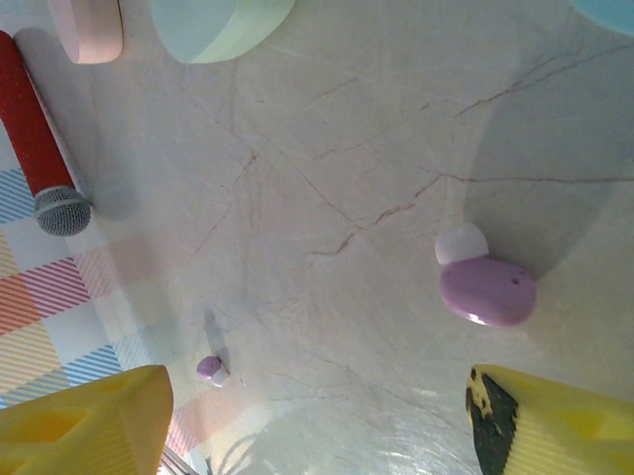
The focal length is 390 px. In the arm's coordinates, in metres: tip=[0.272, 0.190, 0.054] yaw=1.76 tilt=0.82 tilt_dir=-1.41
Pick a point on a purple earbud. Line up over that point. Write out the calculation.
Purple earbud: pixel (485, 287)
Where the gripper would land: (421, 310)
Gap right in the picture ~ 0.022 m
Gap up in the picture ~ 0.023 m
Picture right, in the arm's axes = (cos(yaw), sin(yaw)) = (cos(1.76), sin(1.76)) = (-0.188, 0.982)
Picture up, in the arm's axes = (-sin(yaw), cos(yaw)) = (-0.982, -0.188)
Move = gap right * picture right + gap up * picture up = 0.022 * (-0.188, 0.982) + 0.023 * (-0.982, -0.188) = (-0.027, 0.017) m
Target = tip + move = (0.272, 0.190) + (-0.027, 0.017) = (0.245, 0.207) m
Length of the move = sqrt((-0.027)**2 + 0.017**2) = 0.032 m
Lined up to begin with (within 0.02 m)? 0.032 >= 0.02, so no
